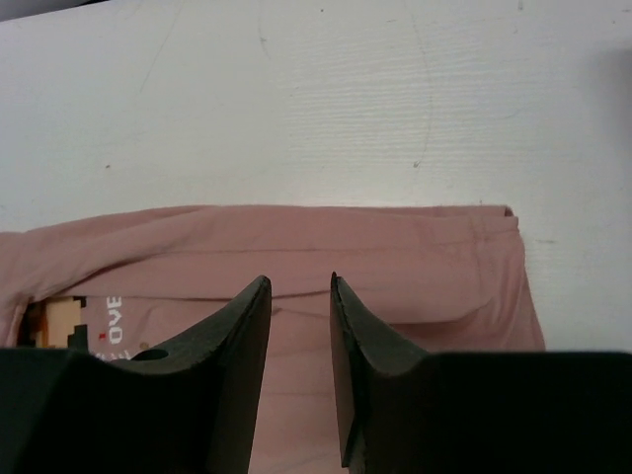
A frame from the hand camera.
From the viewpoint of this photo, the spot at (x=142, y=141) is 335 millimetres away.
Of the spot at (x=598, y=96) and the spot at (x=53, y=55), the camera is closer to the spot at (x=598, y=96).
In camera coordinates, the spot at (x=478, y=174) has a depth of 258 millimetres.
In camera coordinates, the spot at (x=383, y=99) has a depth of 283 millimetres.
